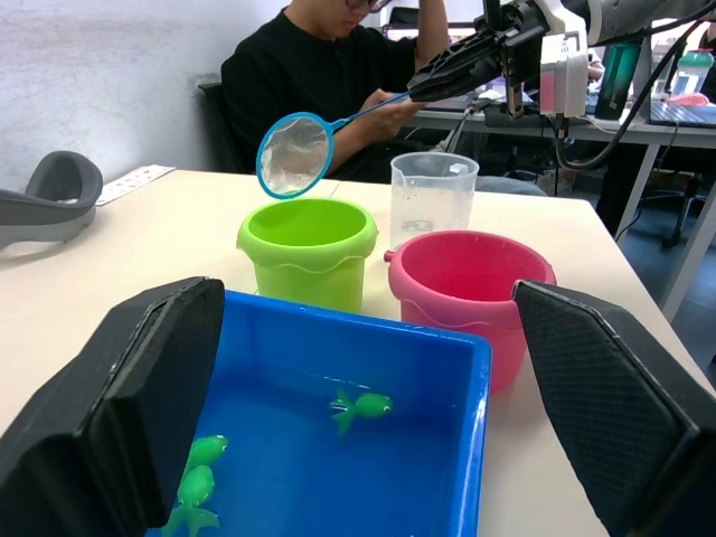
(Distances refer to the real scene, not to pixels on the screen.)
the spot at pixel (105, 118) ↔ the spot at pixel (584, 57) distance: 0.72 m
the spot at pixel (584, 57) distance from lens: 0.25 m
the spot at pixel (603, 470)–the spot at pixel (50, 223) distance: 0.60 m
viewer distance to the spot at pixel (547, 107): 0.27 m
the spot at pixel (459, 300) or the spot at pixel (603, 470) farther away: The spot at pixel (459, 300)
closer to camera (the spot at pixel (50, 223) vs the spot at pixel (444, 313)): The spot at pixel (444, 313)
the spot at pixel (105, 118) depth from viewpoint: 0.72 m
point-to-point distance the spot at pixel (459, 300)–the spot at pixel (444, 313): 0.01 m
